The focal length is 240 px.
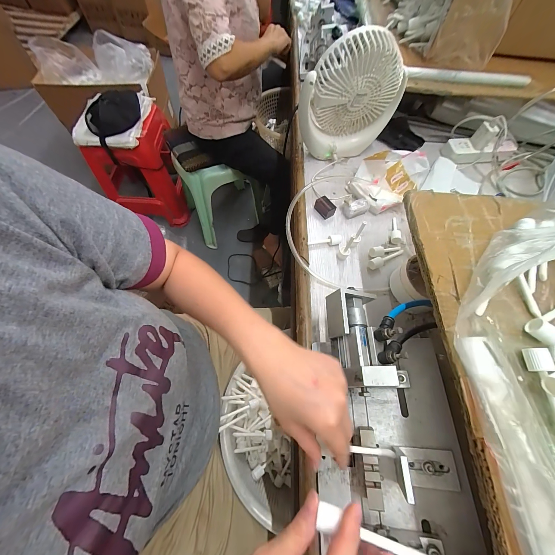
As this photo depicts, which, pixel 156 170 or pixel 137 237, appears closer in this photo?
pixel 137 237

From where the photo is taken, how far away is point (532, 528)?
17.0 centimetres

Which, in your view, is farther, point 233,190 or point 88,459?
point 233,190

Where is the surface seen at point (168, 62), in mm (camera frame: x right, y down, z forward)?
(-939, -1845, 2078)

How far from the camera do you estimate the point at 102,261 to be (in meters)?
0.201

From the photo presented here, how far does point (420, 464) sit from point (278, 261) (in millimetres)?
954

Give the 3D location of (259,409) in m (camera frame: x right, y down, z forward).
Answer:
(-0.037, 0.277, 0.506)

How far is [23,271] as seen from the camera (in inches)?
5.77

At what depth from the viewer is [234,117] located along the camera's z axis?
794 mm

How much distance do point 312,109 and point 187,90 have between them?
1.605 feet

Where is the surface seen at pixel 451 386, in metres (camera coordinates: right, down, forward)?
(0.230, 0.144, 0.321)

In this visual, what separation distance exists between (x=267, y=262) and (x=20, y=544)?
109.6 centimetres

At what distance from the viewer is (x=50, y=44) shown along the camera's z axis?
1.093m

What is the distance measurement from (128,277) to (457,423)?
1.351 feet

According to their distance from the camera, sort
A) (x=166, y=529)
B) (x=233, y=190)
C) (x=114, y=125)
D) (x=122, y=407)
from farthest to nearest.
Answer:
1. (x=233, y=190)
2. (x=114, y=125)
3. (x=166, y=529)
4. (x=122, y=407)

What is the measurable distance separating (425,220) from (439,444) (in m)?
0.267

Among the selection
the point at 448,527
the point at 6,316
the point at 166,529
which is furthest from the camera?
the point at 166,529

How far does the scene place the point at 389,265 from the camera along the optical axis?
45.3 cm

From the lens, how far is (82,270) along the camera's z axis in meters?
0.184

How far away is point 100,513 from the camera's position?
0.545 feet

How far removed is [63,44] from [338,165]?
1.495 m

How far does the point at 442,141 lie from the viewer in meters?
0.617

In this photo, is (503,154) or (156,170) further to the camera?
(156,170)
